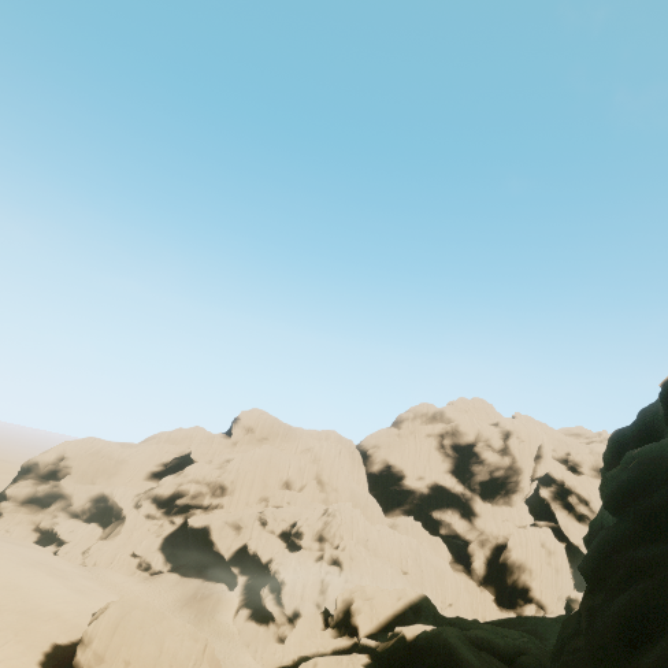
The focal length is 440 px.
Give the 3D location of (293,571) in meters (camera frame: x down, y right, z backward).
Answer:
(25.80, -4.34, -50.06)

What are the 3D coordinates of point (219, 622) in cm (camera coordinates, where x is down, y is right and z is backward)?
(2842, -1127, -4596)

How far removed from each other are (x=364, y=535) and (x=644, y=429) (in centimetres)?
4434

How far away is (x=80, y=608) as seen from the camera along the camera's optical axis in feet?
128

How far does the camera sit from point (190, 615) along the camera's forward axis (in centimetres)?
4753

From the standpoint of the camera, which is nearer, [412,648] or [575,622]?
[575,622]

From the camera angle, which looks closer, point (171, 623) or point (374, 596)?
point (374, 596)

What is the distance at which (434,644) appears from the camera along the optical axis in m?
11.8

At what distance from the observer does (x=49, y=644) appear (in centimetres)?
3101

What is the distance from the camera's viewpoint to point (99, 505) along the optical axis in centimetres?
7152

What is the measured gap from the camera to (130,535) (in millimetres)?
64156

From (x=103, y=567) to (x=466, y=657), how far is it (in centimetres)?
6189

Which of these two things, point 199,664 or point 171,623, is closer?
point 199,664

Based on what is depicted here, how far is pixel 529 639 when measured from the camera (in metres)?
13.4

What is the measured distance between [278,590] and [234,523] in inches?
601

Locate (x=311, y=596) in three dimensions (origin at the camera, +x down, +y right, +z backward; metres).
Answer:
(26.58, -2.23, -46.84)

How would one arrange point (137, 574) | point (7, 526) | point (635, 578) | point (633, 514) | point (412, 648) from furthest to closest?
1. point (7, 526)
2. point (137, 574)
3. point (412, 648)
4. point (633, 514)
5. point (635, 578)

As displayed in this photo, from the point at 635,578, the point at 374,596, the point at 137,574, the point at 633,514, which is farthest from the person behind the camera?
the point at 137,574

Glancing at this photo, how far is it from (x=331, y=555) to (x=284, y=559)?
18.8ft

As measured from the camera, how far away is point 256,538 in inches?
2293

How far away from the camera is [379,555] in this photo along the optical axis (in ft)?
193

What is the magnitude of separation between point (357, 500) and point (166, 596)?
3358 centimetres

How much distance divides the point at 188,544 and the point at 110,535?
37.0ft
